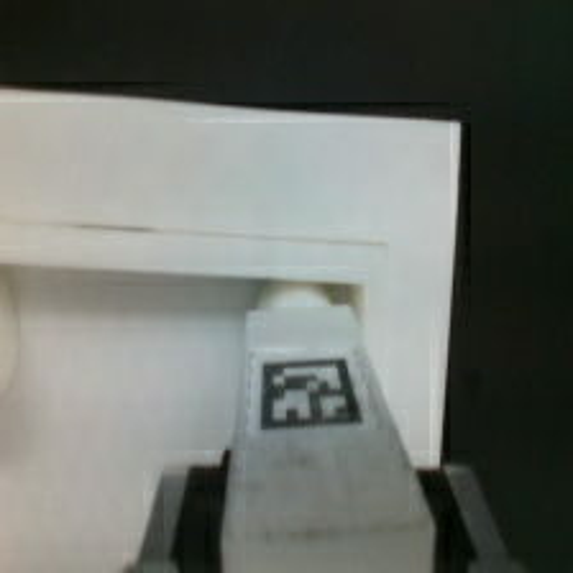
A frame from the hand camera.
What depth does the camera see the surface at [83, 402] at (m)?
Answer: 0.149
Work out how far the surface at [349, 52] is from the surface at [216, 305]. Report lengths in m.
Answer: 0.068
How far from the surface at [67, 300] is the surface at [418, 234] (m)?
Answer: 0.120
